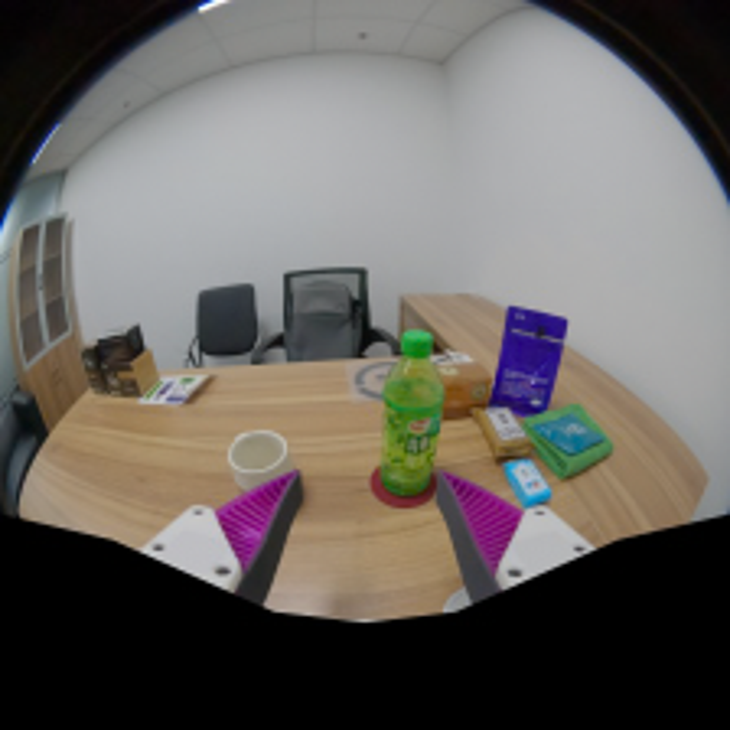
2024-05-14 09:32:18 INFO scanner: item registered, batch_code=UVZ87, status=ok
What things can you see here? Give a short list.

A green bottle, a white cup, a purple pouch, several small packages, a brown box, some chairs, a cabinet and two gripper fingers.

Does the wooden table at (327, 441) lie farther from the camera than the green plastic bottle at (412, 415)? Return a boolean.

True

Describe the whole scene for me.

A gripper with two magenta and grey fingers reaches over a desk in a plain office. A drink bottle, a cup and various packets and boxes are spread across the desk. Chairs stand behind it, and there is a cabinet at the left.

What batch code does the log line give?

UVZ87

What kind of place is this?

It looks like an office with plain white walls and a wooden desk.

